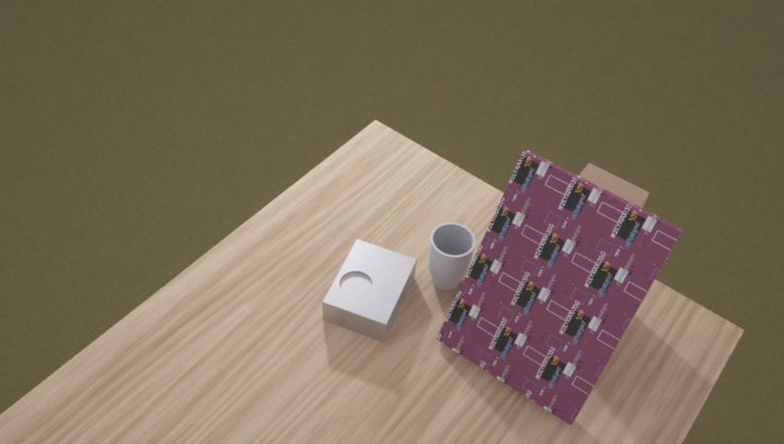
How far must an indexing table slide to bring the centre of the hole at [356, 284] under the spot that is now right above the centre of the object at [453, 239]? 0.12 metres
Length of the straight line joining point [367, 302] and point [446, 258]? 0.10 metres
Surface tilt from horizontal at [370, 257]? 0°
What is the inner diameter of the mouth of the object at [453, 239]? 0.05 metres
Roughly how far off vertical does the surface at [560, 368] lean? 31°
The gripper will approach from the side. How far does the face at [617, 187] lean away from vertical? 90°
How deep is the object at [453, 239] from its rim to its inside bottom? 0.07 metres
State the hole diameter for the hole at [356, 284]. 0.04 metres
